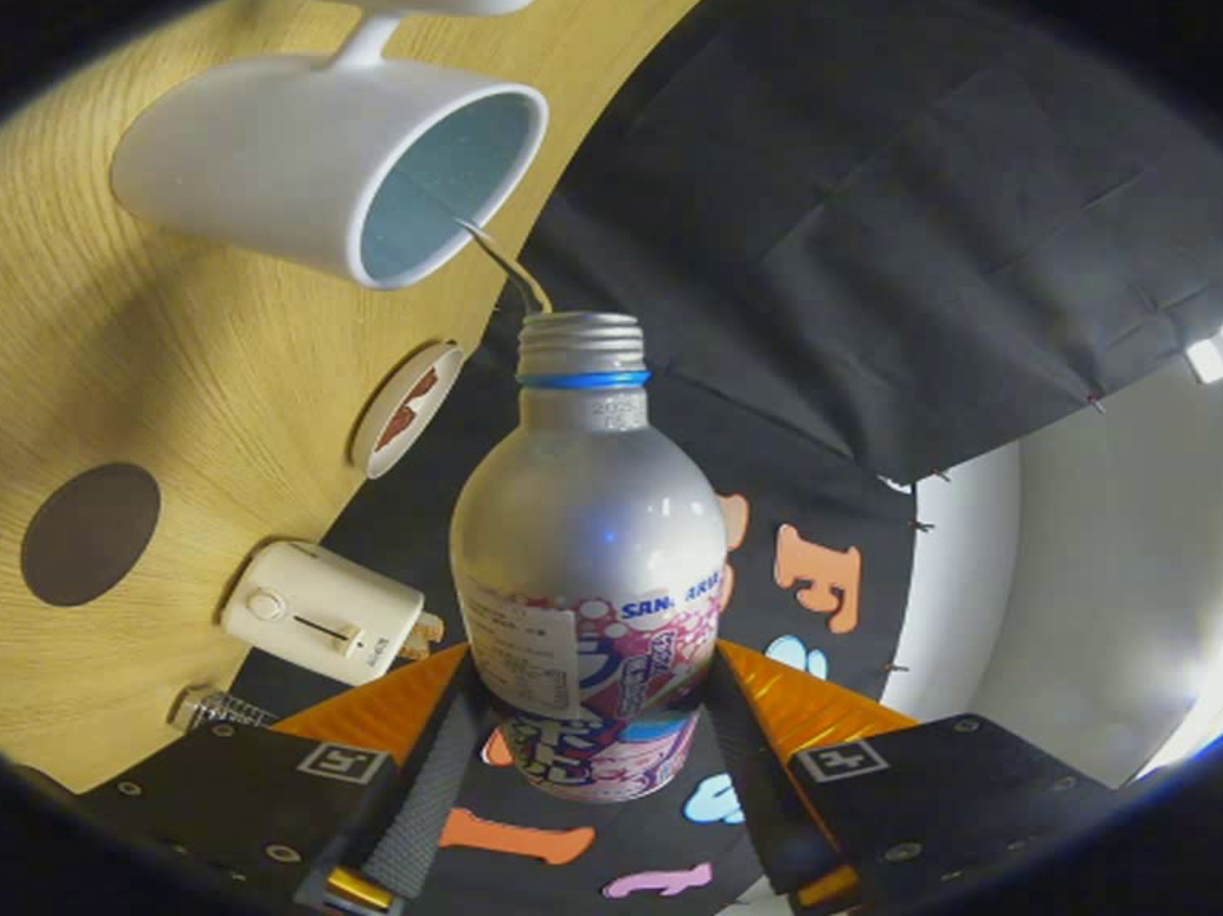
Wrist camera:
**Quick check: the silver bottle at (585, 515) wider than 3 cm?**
Yep

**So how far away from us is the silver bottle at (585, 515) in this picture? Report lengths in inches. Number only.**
3.9

